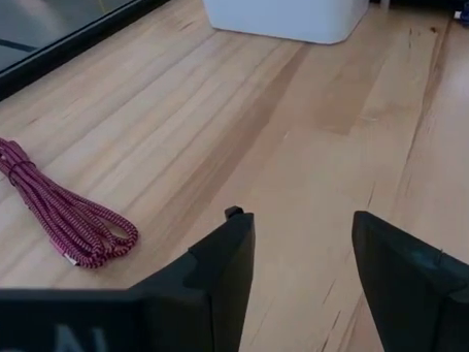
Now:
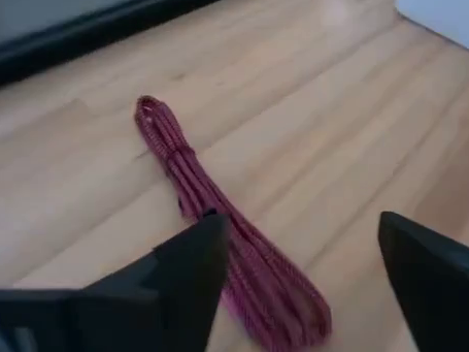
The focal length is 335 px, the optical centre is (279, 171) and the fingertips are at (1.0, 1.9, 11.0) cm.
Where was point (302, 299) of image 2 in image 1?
[115, 229]
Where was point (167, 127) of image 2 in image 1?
[9, 152]
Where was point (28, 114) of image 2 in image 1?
out of view
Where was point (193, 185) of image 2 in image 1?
[29, 183]
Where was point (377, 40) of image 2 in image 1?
[196, 51]
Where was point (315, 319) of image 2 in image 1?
[126, 239]
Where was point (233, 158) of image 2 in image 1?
[72, 161]
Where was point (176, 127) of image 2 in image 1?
[19, 151]
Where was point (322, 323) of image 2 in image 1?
[130, 241]
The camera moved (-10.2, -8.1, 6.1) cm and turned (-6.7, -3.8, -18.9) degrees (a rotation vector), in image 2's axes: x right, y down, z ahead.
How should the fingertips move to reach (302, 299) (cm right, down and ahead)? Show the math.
In image 1: (115, 229)
Lens distortion: small
With the camera's turn undone = (115, 229) rotated by (6.7, 3.8, 18.9) degrees = (139, 138)
Disparity in x = 139 - 302 = -163 px
Pixels from centre = 139 - 279 = -140 px
Depth = (focal length * move right - pixels from centre * move ahead) / disparity = (335 * (-10.2) - (-140) * 6.1) / (-163) = (-3417 - (-854)) / (-163) = -2563 / (-163) = 15.7 cm
Right of the camera = (x - centre x) * depth / focal length = (302 - 279) * 15.7 / 335 = 1.1 cm
Down from the camera = (y - centre y) * depth / focal length = (299 - 171) * 15.7 / 335 = 6.0 cm
Offset = (right, down, depth) - fingertips = (1.1, 6.0, 15.7) - (1.0, 1.9, 11.0) = (0.1, 4.1, 4.7) cm
Would closing now pinch that exact spot? no
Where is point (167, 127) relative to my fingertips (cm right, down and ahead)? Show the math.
In image 1: (9, 152)
Lens distortion: small
With the camera's turn undone = (9, 152) rotated by (6.7, 3.8, 18.9) degrees = (63, 33)
Disparity in x = 63 - 167 = -104 px
Pixels from centre = 63 - 279 = -216 px
Depth = (focal length * move right - pixels from centre * move ahead) / disparity = (335 * (-10.2) - (-216) * 6.1) / (-104) = (-3417 - (-1317.6)) / (-104) = -2099.4 / (-104) = 20.2 cm
Right of the camera = (x - centre x) * depth / focal length = (167 - 279) * 20.2 / 335 = -6.8 cm
Down from the camera = (y - centre y) * depth / focal length = (127 - 171) * 20.2 / 335 = -2.7 cm
Offset = (right, down, depth) - fingertips = (-6.8, -2.7, 20.2) - (1.0, 1.9, 11.0) = (-7.8, -4.6, 9.2) cm
Would closing now pinch that exact spot? no
